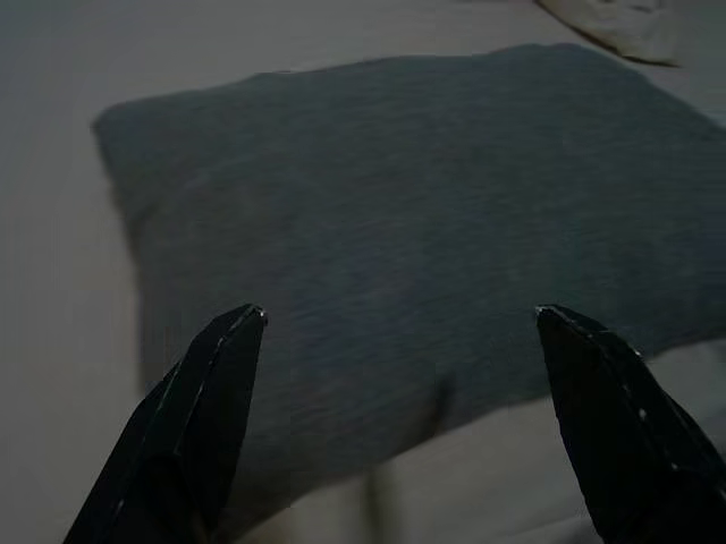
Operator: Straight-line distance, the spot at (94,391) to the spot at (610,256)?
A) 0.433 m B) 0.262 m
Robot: B
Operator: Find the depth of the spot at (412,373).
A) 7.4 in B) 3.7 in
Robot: A
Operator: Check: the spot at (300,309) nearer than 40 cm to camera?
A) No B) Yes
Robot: B
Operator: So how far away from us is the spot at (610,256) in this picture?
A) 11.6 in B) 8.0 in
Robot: B
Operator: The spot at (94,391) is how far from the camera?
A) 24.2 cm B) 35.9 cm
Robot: A
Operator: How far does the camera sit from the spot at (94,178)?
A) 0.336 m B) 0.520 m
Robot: A
